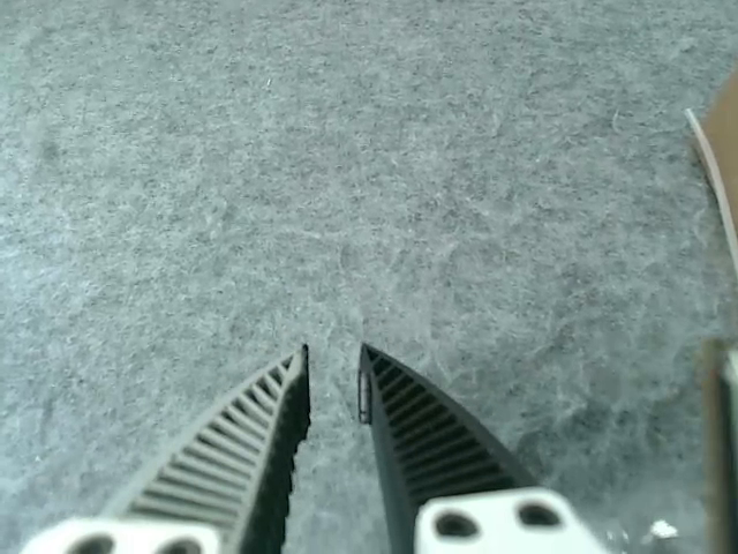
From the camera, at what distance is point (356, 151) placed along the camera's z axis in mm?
211

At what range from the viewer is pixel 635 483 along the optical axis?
0.539 feet

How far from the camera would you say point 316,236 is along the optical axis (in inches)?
7.62

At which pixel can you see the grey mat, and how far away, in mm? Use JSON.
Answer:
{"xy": [347, 139], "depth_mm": 213}

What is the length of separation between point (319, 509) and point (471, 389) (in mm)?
60

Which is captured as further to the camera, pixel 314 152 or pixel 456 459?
pixel 314 152

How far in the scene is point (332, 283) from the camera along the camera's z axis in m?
0.185

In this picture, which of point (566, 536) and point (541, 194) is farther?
point (541, 194)

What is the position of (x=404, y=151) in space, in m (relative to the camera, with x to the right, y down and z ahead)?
(0.018, -0.049, 0.211)

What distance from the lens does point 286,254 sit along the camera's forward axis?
0.189 meters

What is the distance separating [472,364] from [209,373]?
0.283 feet

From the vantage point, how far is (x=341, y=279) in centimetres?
18.6

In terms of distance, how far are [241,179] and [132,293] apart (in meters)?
0.059

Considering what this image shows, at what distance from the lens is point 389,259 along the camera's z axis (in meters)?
0.191

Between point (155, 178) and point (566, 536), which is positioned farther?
point (155, 178)

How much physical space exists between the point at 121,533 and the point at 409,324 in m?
0.121

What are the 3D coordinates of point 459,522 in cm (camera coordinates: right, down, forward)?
(1.4, 3.5, 7.5)

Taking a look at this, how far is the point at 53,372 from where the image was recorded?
0.170 meters
